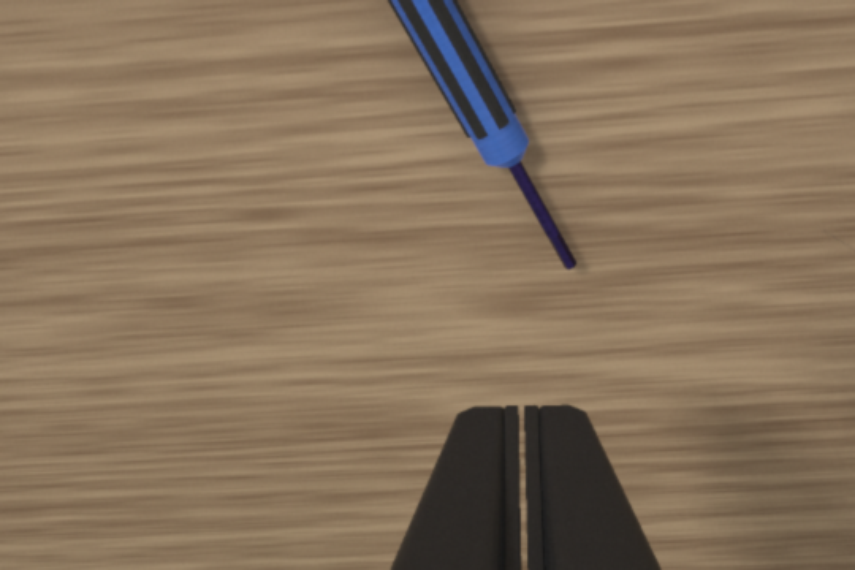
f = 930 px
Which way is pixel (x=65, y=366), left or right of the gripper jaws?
That's left.
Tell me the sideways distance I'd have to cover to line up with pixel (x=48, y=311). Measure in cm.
12.0 centimeters left, roughly.
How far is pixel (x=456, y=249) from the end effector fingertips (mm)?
100 millimeters away.
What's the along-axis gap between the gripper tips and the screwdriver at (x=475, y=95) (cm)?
8.3 centimeters ahead.
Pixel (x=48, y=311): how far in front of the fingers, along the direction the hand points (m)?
0.095 meters from the fingertips.
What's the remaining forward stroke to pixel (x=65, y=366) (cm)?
9.5 centimeters or so.
